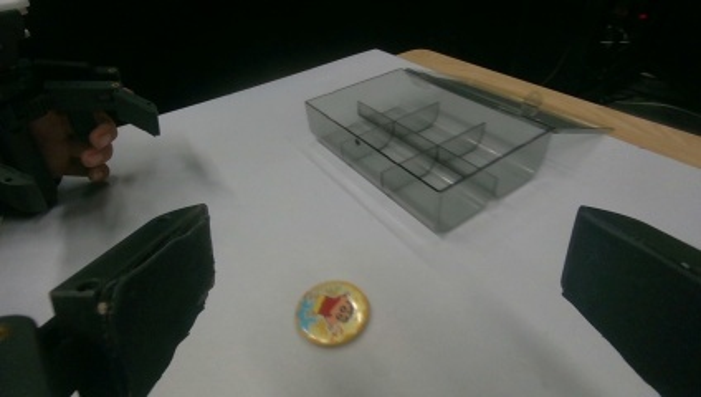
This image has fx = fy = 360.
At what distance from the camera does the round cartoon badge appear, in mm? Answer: 210 mm
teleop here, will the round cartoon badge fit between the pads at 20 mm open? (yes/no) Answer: no
